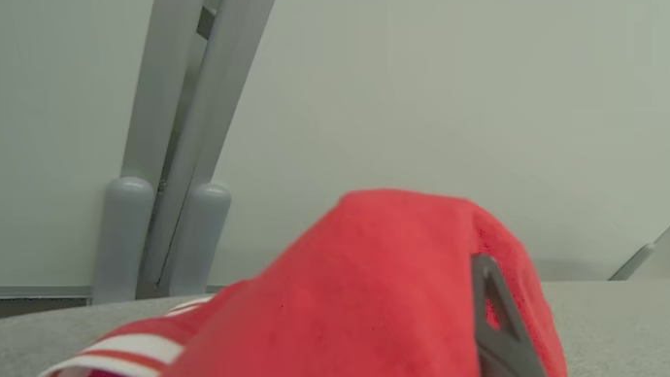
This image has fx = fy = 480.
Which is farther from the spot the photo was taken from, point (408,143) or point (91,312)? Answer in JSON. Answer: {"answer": "point (408,143)"}
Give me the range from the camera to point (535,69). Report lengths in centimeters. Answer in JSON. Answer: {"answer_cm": 55.8}
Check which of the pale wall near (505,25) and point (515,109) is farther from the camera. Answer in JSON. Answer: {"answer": "point (515,109)"}
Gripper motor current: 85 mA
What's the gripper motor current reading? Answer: The gripper motor current is 85 mA.
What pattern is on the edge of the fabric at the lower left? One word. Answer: Stripes
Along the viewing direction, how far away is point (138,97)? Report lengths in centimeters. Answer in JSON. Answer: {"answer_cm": 46.8}
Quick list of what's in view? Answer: Red fabric, grey posts, pale panels, grey surface, dark gripper part
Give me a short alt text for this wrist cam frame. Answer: Close-up of fabric by a pale panel
